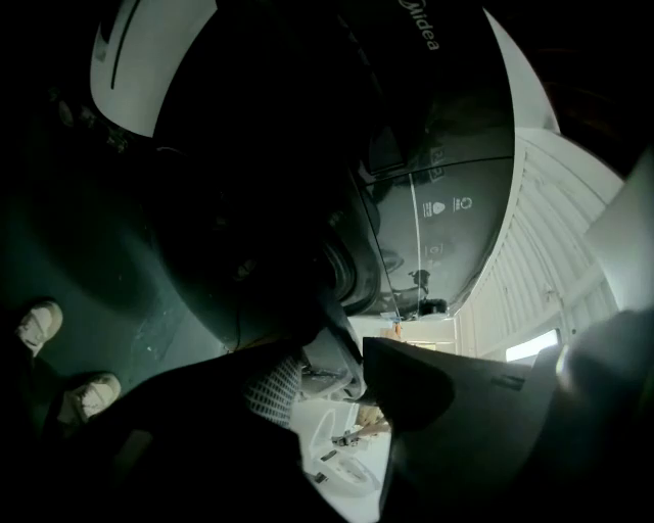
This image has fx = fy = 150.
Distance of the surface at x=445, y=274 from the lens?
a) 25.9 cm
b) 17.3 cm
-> b
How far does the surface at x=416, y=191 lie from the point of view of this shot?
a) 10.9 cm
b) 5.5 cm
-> a
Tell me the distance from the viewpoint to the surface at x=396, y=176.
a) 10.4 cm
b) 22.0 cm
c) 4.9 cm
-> a
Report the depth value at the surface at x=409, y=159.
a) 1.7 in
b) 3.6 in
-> b
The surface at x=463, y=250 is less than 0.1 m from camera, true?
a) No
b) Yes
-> a
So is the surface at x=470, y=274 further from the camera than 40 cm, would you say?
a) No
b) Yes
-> a
